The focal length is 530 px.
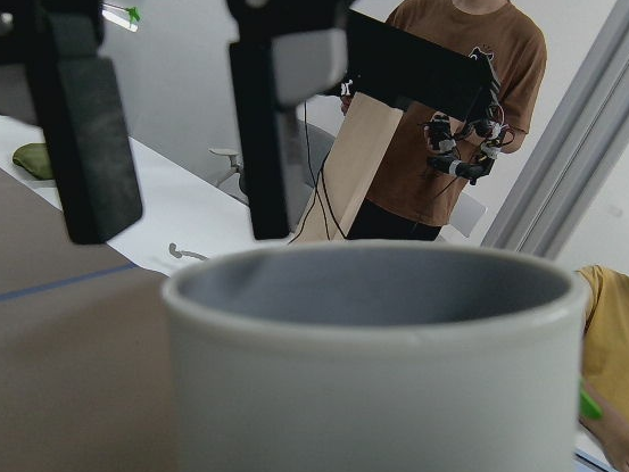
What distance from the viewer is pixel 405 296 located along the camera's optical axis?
18.1cm

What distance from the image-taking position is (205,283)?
0.513ft

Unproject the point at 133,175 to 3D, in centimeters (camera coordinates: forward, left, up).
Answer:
(19.2, 6.6, 2.2)

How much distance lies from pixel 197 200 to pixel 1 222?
2.167 ft

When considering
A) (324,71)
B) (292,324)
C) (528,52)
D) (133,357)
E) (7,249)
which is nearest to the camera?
(324,71)

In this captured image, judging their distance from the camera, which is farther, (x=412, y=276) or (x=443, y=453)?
(x=412, y=276)

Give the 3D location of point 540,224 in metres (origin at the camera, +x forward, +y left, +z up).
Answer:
(0.450, -0.194, 0.010)

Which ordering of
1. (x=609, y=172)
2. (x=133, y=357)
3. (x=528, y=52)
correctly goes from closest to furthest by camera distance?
1. (x=609, y=172)
2. (x=133, y=357)
3. (x=528, y=52)

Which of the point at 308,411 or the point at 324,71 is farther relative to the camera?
the point at 324,71

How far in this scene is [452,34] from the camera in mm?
1550

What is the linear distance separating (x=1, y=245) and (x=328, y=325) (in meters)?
0.57

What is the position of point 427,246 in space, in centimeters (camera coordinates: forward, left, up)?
(17.8, -3.8, -0.3)

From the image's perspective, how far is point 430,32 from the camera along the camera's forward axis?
1567 mm

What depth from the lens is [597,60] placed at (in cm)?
41.4

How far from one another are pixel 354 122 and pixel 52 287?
2.536 ft

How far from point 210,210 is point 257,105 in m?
1.16

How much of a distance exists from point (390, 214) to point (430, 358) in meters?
1.53

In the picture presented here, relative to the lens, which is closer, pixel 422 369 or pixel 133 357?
pixel 422 369

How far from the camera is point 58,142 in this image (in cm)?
16.1

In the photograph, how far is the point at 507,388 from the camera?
0.10 metres

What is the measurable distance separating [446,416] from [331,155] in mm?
1134

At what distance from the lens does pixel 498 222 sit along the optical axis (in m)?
0.46

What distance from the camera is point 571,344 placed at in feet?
0.39
